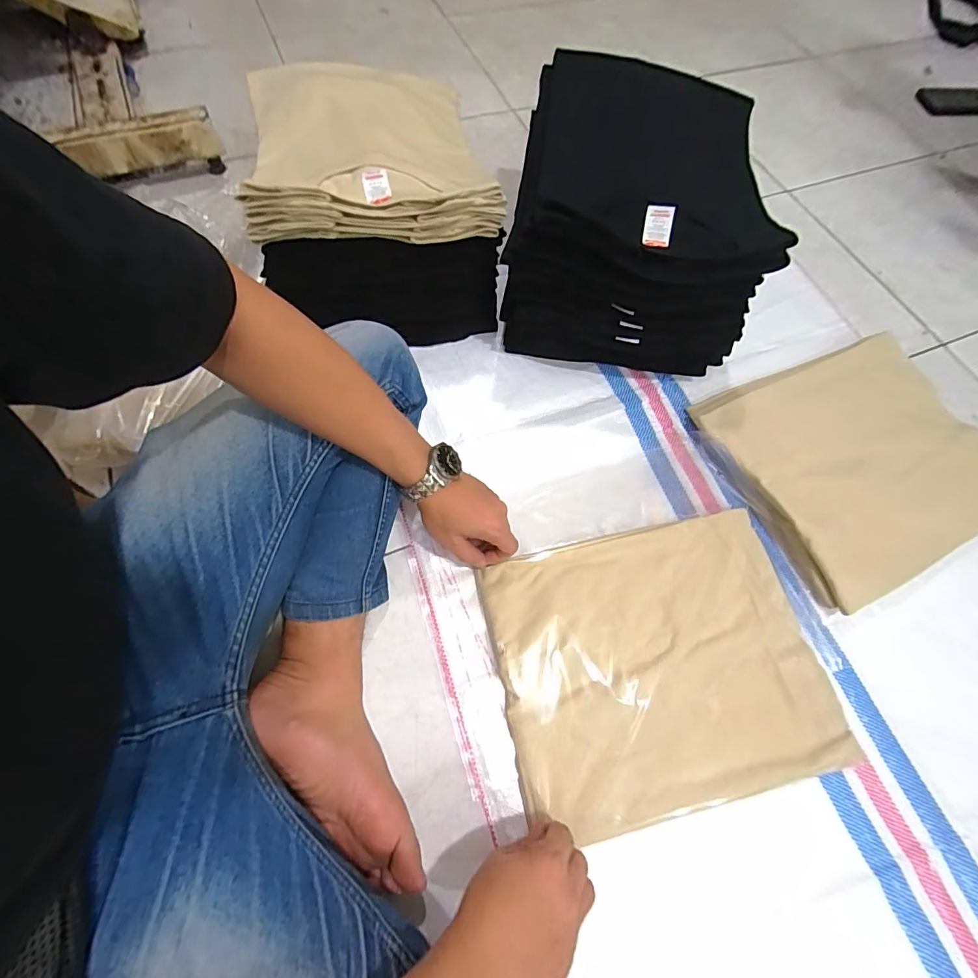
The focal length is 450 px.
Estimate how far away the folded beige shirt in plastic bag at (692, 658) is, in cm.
47.8
